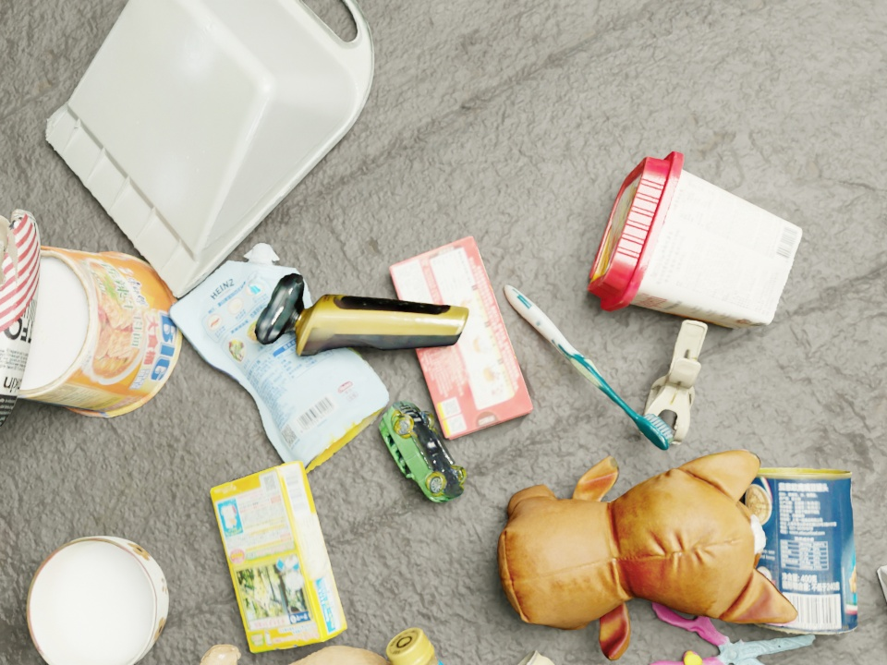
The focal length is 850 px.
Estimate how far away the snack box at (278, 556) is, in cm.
68.5
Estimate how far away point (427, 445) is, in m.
0.665
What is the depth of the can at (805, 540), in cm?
61.4
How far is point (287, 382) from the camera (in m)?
0.697
